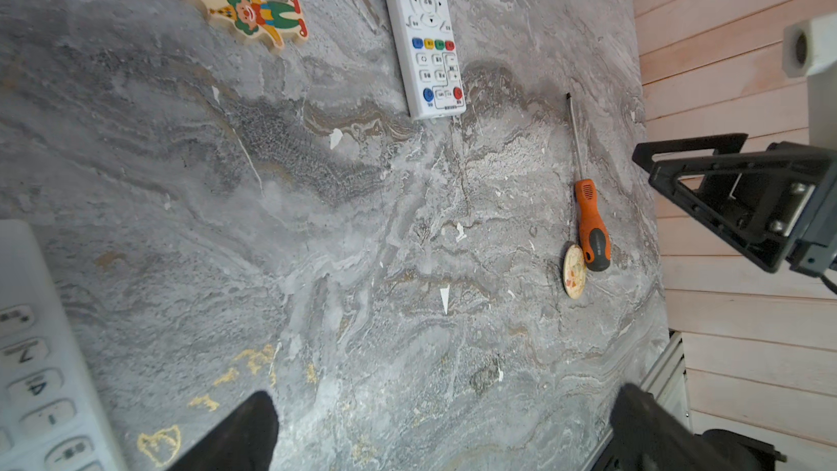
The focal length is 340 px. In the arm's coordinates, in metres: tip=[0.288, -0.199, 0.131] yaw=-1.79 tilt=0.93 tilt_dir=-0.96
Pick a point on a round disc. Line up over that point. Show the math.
Round disc: pixel (574, 265)
Where the gripper would land: (285, 344)
Error right in the image ≈ 0.304 m
Error up in the image ≈ 0.041 m
Image right, in the arm's axes = (cos(yaw), sin(yaw)) = (cos(-1.79), sin(-1.79)) = (-0.217, -0.976)
Image up, in the arm's axes = (-sin(yaw), cos(yaw)) = (0.976, -0.217)
Move = error right * image right + error up * image up = 0.304 * (-0.217, -0.976) + 0.041 * (0.976, -0.217) = (-0.026, -0.306) m
Goal = tip + move = (0.288, -0.199) + (-0.026, -0.306) = (0.262, -0.505) m
Distance to move = sqrt((-0.026)^2 + (-0.306)^2) = 0.307 m
Lined up before the move (within 0.02 m)? 0.307 >= 0.02, so no
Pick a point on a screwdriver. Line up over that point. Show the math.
Screwdriver: pixel (594, 239)
Where the gripper would land: (285, 344)
Error right in the image ≈ 0.327 m
Error up in the image ≈ 0.068 m
Image right, in the arm's axes = (cos(yaw), sin(yaw)) = (cos(-1.79), sin(-1.79)) = (-0.217, -0.976)
Image up, in the arm's axes = (-sin(yaw), cos(yaw)) = (0.976, -0.217)
Move = error right * image right + error up * image up = 0.327 * (-0.217, -0.976) + 0.068 * (0.976, -0.217) = (-0.005, -0.334) m
Goal = tip + move = (0.288, -0.199) + (-0.005, -0.334) = (0.283, -0.533) m
Distance to move = sqrt((-0.005)^2 + (-0.334)^2) = 0.334 m
Lined up before the move (within 0.02 m)? 0.334 >= 0.02, so no
